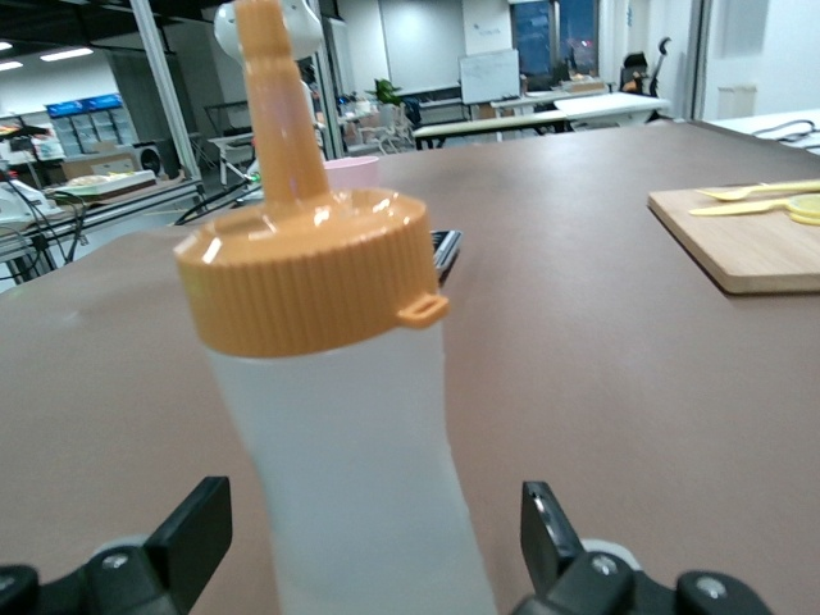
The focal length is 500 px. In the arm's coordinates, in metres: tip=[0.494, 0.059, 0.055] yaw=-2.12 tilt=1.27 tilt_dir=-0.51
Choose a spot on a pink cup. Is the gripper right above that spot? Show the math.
Pink cup: pixel (346, 172)
Going straight down, the gripper lands at: (408, 609)
Offset right in the image ≈ -0.046 m
Offset up in the image ≈ 0.407 m
Image right, in the arm's axes = (cos(yaw), sin(yaw)) = (cos(-2.12), sin(-2.12)) = (-0.522, -0.853)
Image up, in the arm's axes = (-sin(yaw), cos(yaw)) = (0.853, -0.522)
Move = offset right × image right + offset up × image up = -0.046 × (-0.522, -0.853) + 0.407 × (0.853, -0.522) = (0.371, -0.173) m
Target = tip + move = (0.494, 0.059) + (0.371, -0.173) = (0.865, -0.114) m
Distance to move = √(0.371² + (-0.173)²) = 0.409 m
Lined up (within 0.02 m)? 0.409 ≥ 0.02, so no
